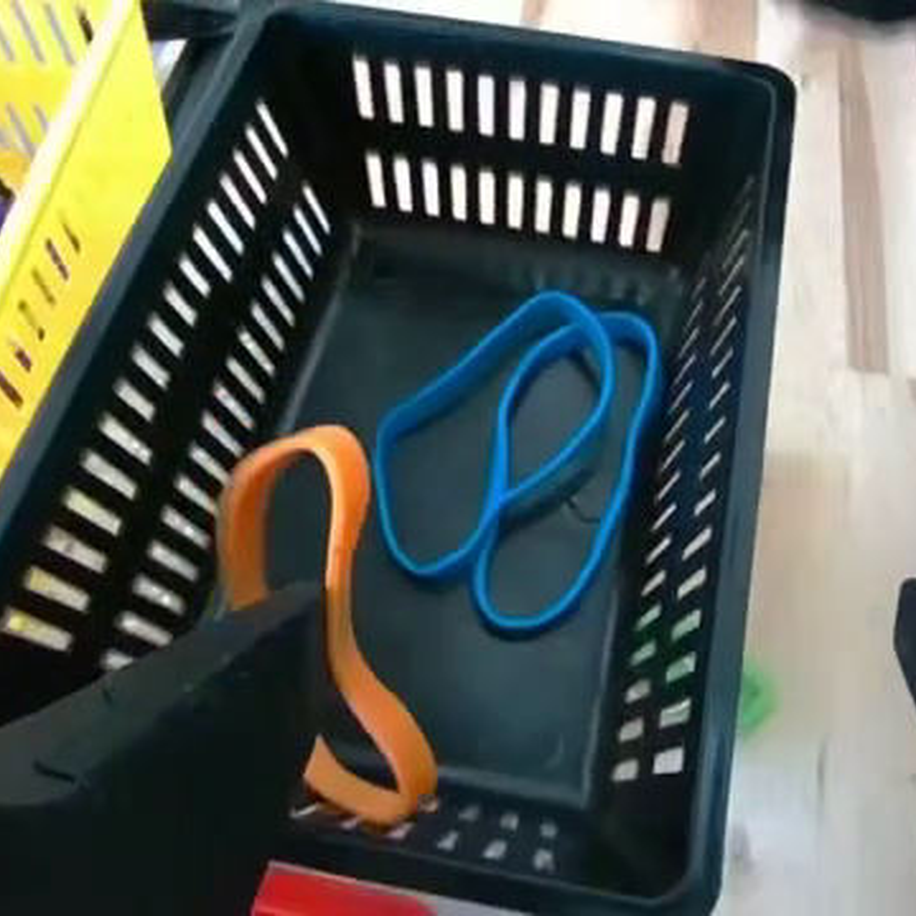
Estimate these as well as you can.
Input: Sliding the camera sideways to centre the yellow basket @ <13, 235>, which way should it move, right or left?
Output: Left.
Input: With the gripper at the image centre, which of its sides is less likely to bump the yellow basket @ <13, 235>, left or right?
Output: Right.
